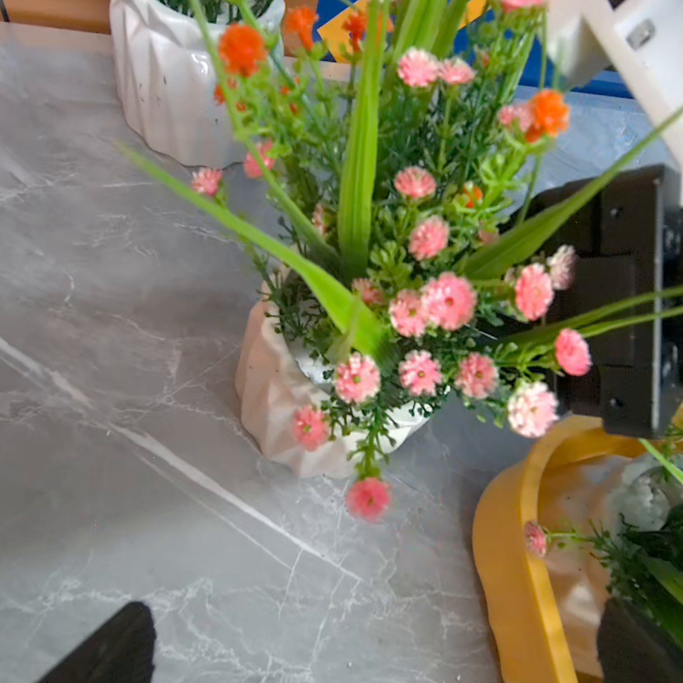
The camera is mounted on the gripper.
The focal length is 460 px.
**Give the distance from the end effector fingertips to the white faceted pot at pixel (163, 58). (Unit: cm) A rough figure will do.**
approximately 25 centimeters

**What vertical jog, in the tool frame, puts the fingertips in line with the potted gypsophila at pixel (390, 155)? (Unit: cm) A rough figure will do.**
up by 8 centimeters

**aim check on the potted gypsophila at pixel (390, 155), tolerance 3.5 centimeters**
no

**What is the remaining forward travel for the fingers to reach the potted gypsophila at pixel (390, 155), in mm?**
approximately 60 millimeters

